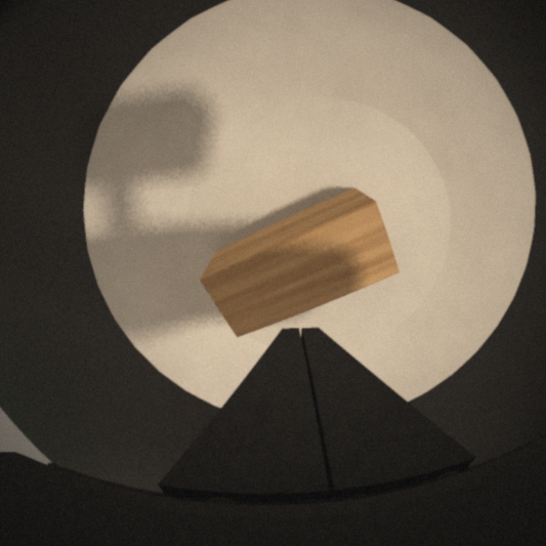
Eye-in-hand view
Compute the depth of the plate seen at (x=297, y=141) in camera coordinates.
136 mm
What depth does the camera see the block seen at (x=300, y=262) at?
122 mm
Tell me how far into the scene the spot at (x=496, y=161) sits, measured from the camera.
121 mm
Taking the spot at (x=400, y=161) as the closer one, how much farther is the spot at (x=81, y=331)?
63 mm
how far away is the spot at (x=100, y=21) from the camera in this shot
106 mm
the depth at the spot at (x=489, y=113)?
108 mm
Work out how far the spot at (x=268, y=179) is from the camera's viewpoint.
144 mm
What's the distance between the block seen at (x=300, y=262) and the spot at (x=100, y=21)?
186 mm
